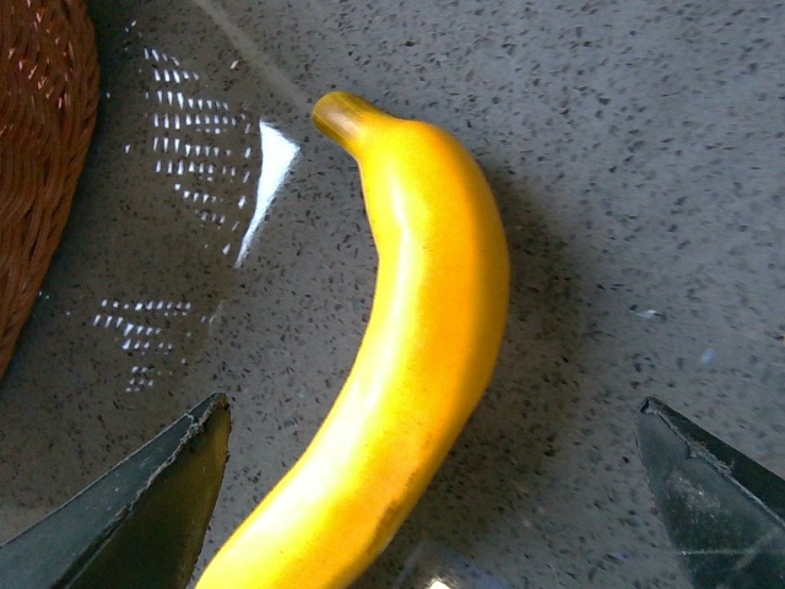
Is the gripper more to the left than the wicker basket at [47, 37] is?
nope

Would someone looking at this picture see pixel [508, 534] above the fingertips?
Nope.

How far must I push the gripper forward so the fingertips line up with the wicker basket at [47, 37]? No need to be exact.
11 cm from the fingertips.

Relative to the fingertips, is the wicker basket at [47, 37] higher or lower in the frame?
The wicker basket at [47, 37] is higher in the frame.

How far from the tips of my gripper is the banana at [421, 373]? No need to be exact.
The gap is 2 cm.

